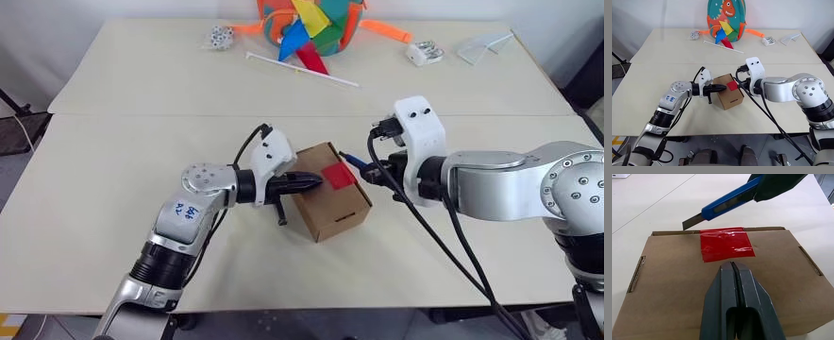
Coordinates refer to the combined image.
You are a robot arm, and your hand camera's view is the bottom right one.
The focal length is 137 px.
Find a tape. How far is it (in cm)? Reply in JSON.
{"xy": [726, 245], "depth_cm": 13.8}
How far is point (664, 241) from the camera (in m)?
0.137
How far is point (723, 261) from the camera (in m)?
0.122
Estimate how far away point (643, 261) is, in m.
0.117
